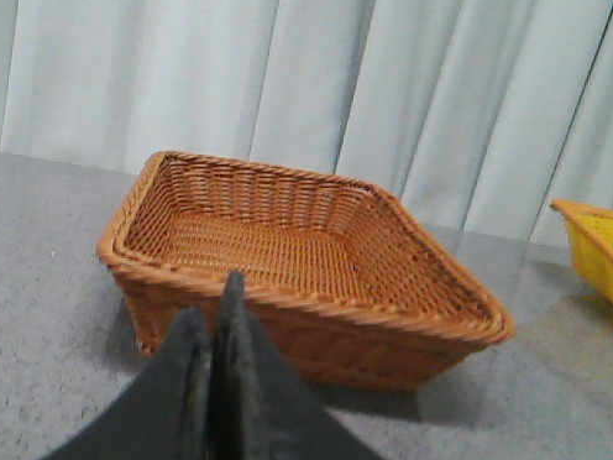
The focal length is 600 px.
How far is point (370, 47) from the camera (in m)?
0.74
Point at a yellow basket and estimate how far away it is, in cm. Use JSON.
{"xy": [595, 255], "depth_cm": 59.8}
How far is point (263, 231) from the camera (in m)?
0.61
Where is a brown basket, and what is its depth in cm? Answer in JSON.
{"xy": [370, 308], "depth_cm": 32.6}
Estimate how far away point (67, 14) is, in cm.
73.0
